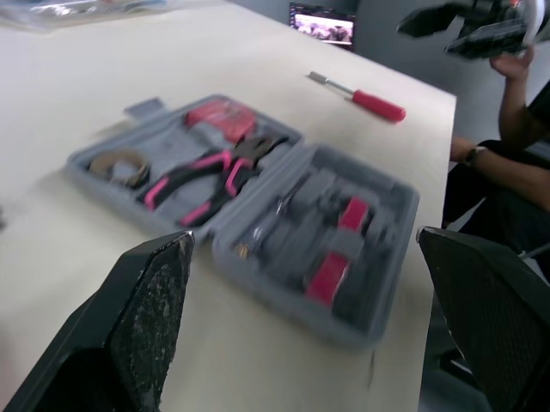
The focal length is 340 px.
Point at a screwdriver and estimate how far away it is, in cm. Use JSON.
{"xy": [373, 103], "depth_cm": 50.1}
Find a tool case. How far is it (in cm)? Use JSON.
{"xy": [318, 215], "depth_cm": 27.3}
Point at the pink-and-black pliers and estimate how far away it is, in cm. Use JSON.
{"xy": [235, 165], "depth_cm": 28.1}
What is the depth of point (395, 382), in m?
0.195
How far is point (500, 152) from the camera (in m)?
0.914
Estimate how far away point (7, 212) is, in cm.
20.2
